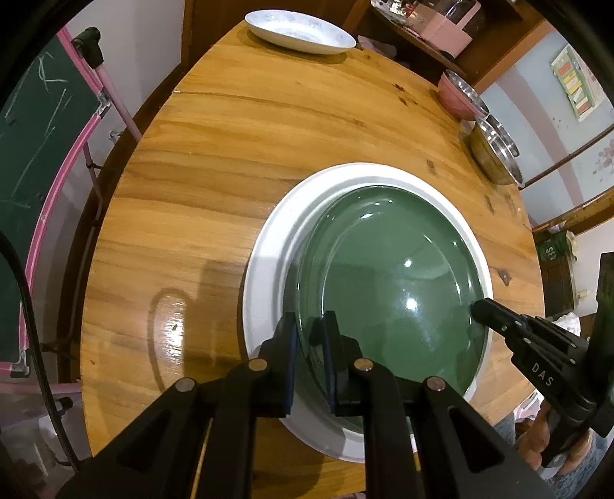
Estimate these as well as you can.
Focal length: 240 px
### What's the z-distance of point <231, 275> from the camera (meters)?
0.136

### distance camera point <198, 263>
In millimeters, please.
131

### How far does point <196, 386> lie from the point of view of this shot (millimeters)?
64

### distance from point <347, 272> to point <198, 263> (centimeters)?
9.0

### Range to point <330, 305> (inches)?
5.2

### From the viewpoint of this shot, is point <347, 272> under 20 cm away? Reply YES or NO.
YES

